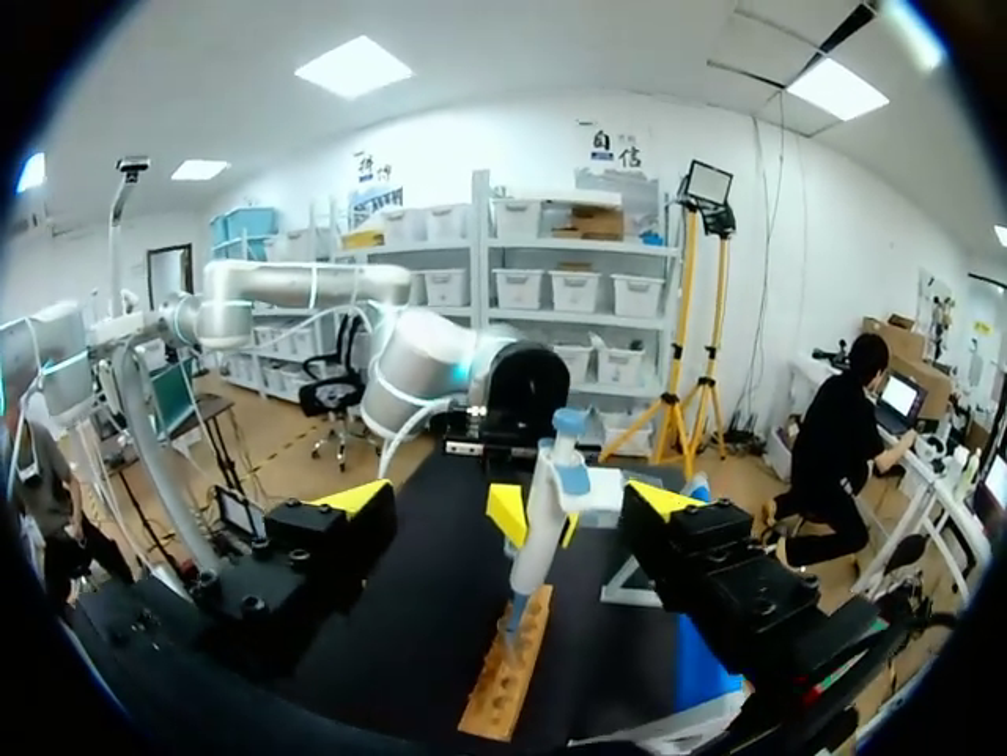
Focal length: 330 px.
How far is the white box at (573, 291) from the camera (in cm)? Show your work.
True span ≈ 25.0 cm
Edges: (553, 291), (597, 291)
Span in the image = 597 - 553 = 44 px
Depth = focal length · true span / span in the image = 330 · 25.0 / 44 = 187.5 cm
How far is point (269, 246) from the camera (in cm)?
228.4
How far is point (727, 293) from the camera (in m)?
2.001
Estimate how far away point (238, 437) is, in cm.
128.1
